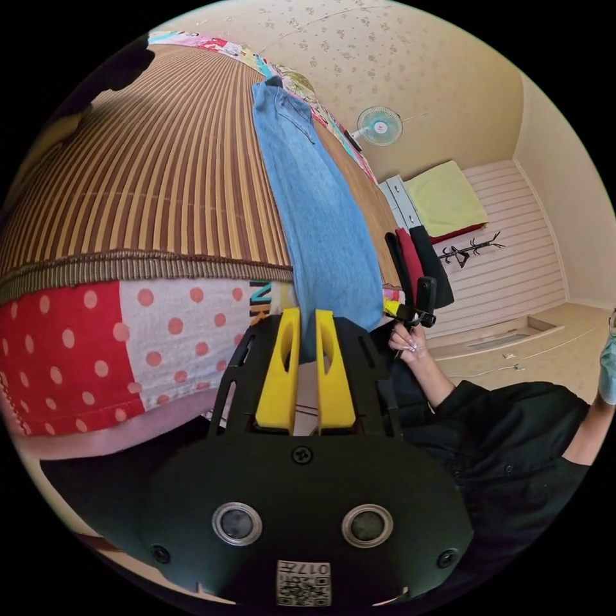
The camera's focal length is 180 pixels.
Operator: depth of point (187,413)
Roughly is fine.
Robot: roughly 13 centimetres
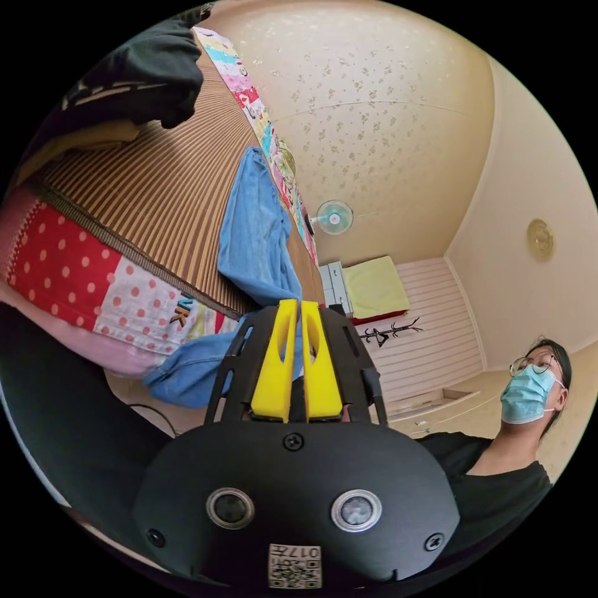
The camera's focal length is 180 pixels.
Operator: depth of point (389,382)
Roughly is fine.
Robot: roughly 260 centimetres
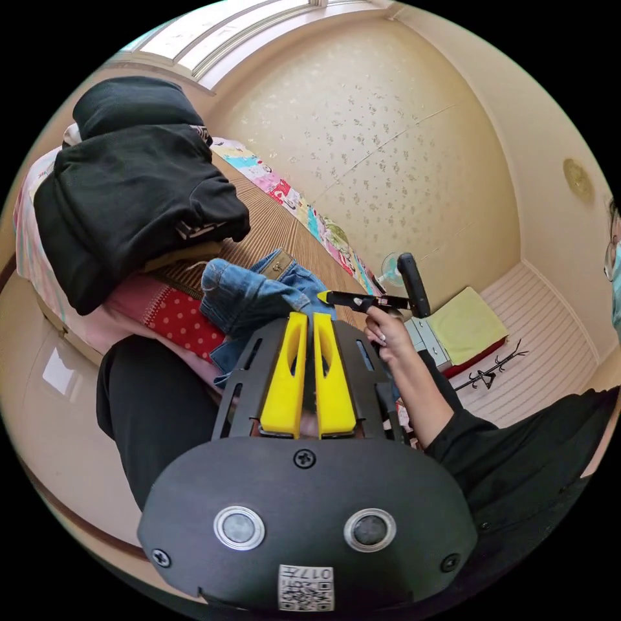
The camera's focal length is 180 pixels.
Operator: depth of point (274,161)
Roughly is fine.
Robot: roughly 152 centimetres
